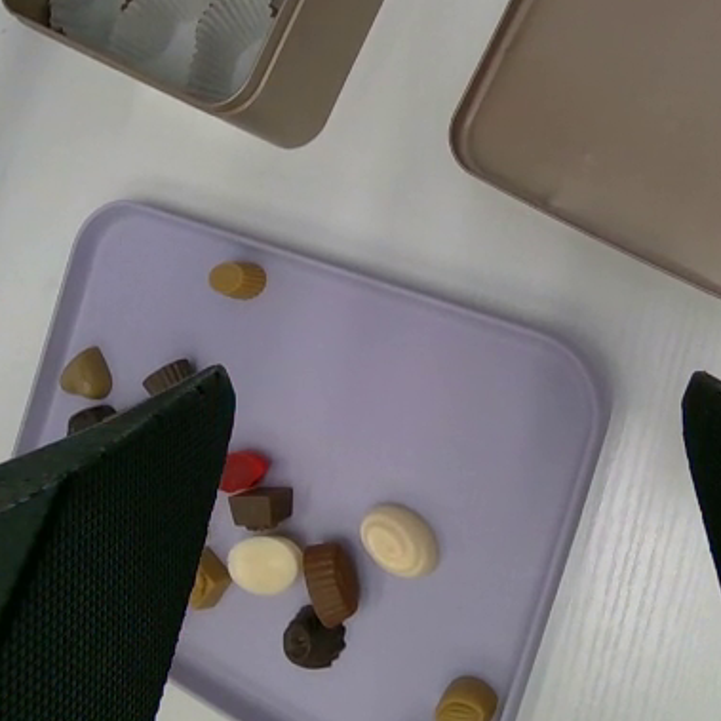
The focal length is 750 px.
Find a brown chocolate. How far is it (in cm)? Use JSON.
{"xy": [333, 584], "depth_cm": 32.6}
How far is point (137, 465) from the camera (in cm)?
10.8
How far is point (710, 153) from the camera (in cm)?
31.1
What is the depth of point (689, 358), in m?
0.30
